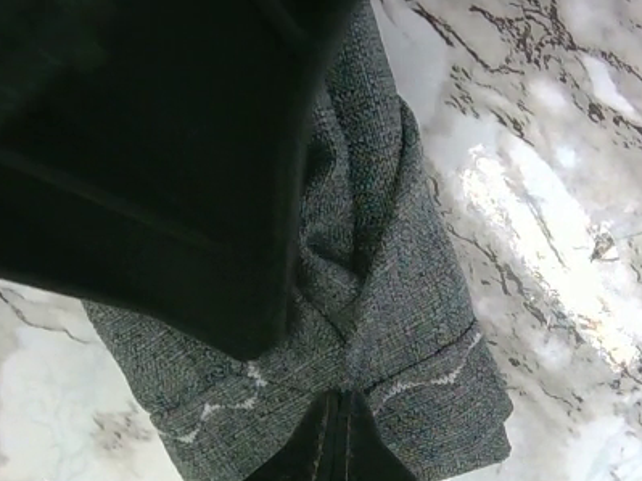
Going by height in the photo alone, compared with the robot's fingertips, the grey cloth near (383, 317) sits higher.
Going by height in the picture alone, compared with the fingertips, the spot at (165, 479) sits lower.
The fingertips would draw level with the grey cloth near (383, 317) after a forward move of 1.7 centimeters.
